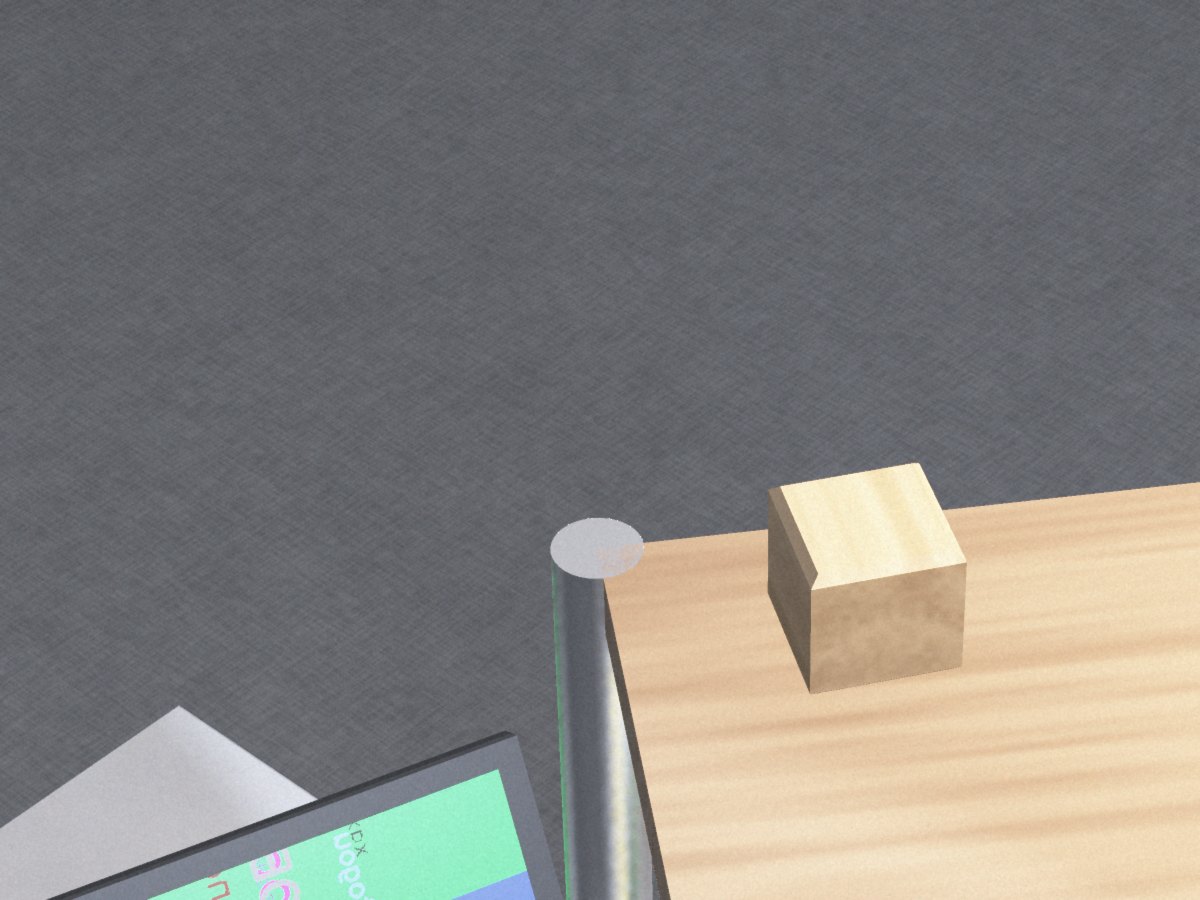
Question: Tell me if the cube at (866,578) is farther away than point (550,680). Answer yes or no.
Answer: no

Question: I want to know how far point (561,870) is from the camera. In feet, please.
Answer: Point (561,870) sits about 7.6 feet away.

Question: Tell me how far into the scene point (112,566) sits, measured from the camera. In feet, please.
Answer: Maybe 8.3 feet.

